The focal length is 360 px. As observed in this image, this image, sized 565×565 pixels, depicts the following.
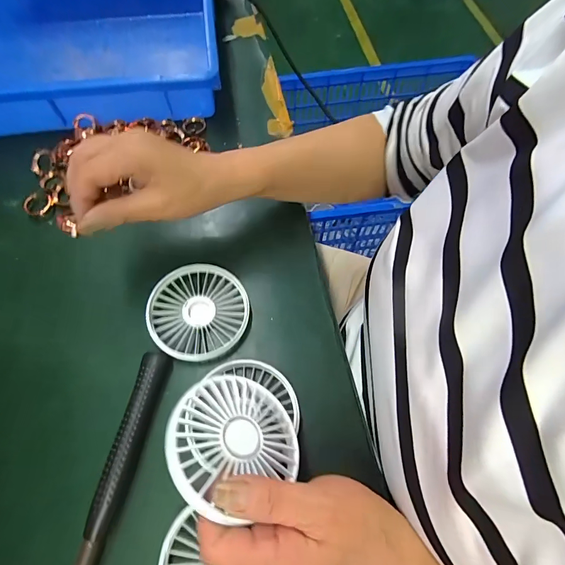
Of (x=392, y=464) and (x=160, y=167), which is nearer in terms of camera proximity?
(x=392, y=464)

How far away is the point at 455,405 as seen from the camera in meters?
0.19

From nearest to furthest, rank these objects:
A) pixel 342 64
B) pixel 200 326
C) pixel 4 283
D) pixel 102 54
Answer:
pixel 200 326 < pixel 4 283 < pixel 102 54 < pixel 342 64

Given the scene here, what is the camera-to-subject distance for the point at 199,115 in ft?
1.40

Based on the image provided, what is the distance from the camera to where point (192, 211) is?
0.937ft

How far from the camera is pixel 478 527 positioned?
18.1 centimetres

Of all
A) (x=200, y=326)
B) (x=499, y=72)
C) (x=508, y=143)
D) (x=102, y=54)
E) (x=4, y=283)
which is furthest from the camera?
(x=102, y=54)

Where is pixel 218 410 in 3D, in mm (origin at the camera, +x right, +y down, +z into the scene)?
(-41, 83, 231)

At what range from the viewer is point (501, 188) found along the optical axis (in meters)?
0.20

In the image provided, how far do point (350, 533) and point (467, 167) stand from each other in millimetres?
223

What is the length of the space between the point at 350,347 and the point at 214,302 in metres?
0.14

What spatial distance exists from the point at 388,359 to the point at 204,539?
0.507ft

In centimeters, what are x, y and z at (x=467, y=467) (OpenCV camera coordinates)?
(9.0, 9.0, 17.3)

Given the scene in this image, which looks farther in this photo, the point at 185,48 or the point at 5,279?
the point at 185,48

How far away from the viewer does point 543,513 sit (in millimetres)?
150

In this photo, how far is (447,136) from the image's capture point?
0.27 m

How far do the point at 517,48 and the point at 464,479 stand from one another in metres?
0.25

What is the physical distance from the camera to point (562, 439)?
0.472 feet

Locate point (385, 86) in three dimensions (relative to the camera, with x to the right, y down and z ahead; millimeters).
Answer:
(319, -607, 1105)

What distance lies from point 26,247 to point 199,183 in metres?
0.22

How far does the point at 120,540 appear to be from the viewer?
268 millimetres

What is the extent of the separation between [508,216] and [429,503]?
168 millimetres

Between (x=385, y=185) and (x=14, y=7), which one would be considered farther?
(x=14, y=7)
